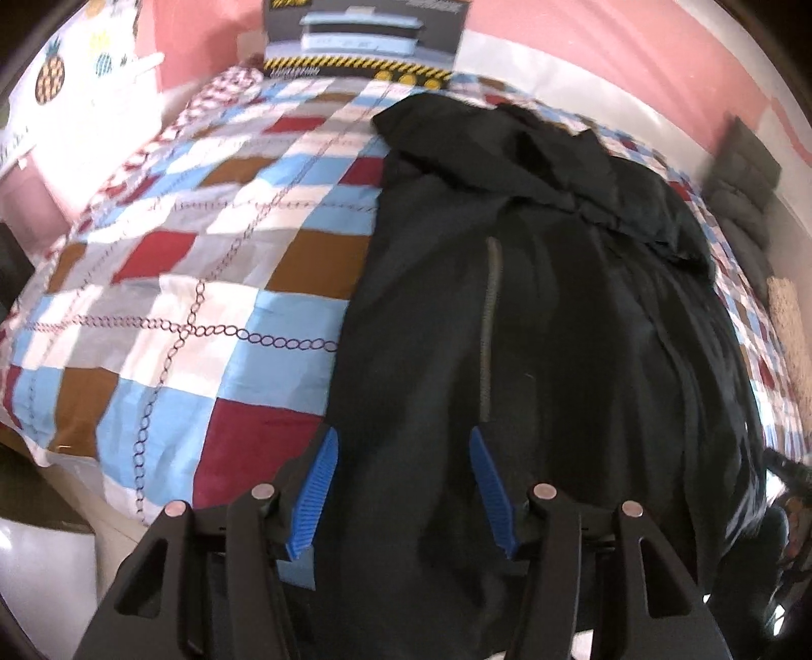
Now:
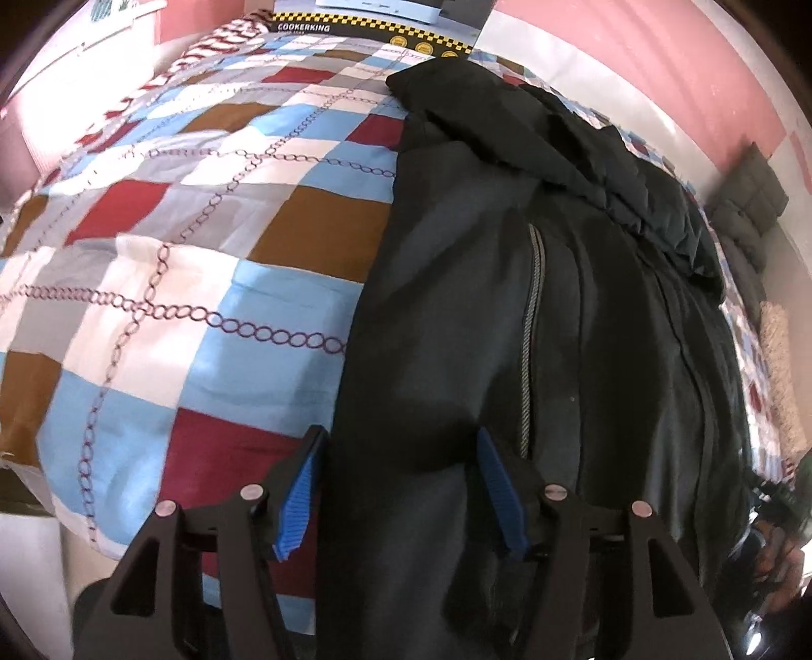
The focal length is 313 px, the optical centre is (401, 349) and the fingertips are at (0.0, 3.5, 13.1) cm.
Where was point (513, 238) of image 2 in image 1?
[472, 252]
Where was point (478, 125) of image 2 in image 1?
[446, 158]
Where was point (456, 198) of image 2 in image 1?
[423, 224]
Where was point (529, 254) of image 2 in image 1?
[486, 264]
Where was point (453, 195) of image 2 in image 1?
[420, 223]
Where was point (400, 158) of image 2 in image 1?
[382, 194]
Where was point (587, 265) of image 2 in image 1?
[545, 265]
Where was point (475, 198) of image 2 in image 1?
[441, 222]
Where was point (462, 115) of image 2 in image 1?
[430, 150]
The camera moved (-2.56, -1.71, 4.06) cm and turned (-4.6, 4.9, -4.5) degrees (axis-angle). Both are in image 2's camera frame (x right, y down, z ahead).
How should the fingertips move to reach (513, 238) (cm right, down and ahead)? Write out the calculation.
Same point in image 1: (472, 252)
Lens distortion: too large to triangulate
Depth ~ 15.8 cm
Right of the camera ~ 6.2 cm
Down from the camera ~ -6.1 cm
Offset = (right, down, depth) - fingertips = (6.2, -6.1, 15.8) - (0.0, 3.5, 13.1) = (6.2, -9.6, 2.7) cm
Is that point where the fingertips would close? no
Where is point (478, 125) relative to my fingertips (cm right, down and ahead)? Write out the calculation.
Same point in image 1: (446, 158)
Lens distortion: too large to triangulate
Depth ~ 19.3 cm
Right of the camera ~ 6.0 cm
Down from the camera ~ -17.4 cm
Offset = (right, down, depth) - fingertips = (6.0, -17.4, 19.3) - (0.0, 3.5, 13.1) = (6.0, -20.9, 6.2) cm
Is that point where the fingertips would close? no
